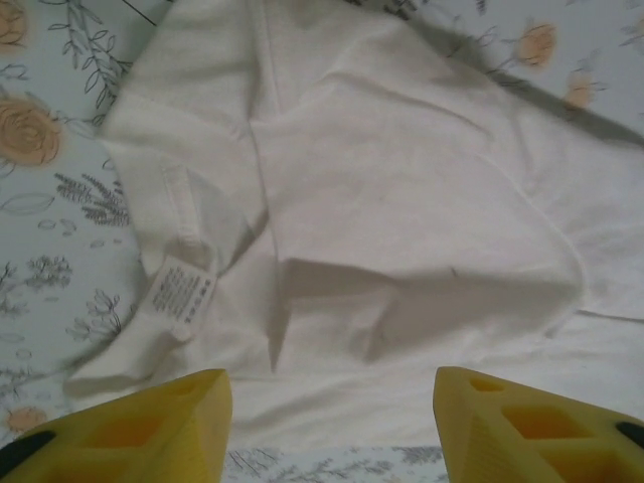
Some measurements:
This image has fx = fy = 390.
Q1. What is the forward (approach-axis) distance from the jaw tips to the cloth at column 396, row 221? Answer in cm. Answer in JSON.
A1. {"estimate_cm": 12.4}

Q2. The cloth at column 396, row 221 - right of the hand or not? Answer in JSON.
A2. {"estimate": true}

